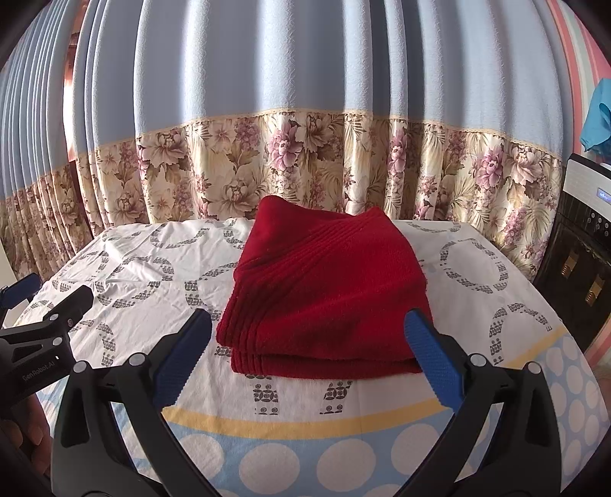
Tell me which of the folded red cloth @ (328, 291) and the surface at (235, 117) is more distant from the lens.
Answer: the surface at (235, 117)
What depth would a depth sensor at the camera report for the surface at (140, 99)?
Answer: 0.497 meters
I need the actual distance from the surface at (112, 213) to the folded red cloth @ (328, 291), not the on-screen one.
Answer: 0.844 meters
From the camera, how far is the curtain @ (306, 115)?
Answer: 0.544 meters
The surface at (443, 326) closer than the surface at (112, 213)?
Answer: yes
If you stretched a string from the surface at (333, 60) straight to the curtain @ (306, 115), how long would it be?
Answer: 0.188 meters
